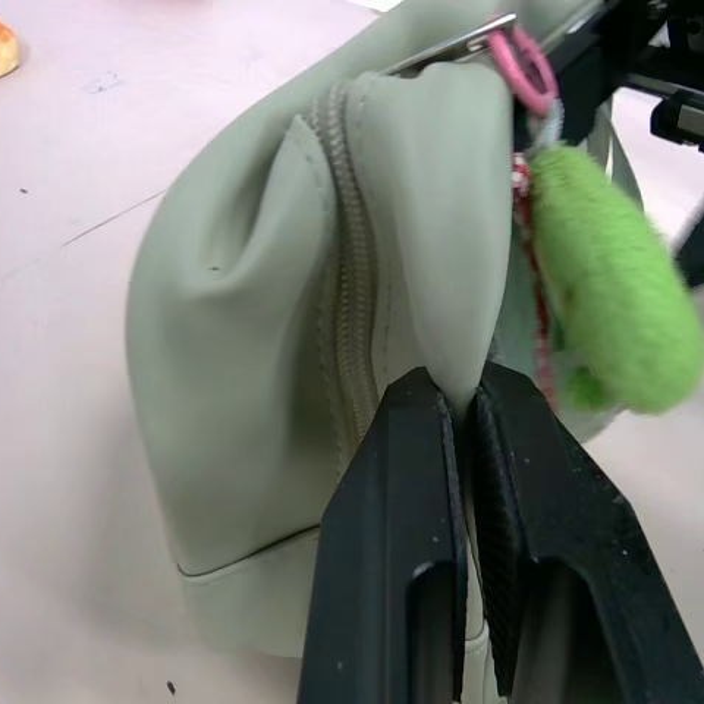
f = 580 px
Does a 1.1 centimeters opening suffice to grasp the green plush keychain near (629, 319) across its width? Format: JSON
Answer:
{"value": false}
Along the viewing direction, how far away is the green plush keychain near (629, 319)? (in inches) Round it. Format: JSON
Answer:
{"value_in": 4}
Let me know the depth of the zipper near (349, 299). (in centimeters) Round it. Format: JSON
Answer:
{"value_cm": 10}
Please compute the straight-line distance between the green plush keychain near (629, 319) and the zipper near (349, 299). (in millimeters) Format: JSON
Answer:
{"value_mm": 46}
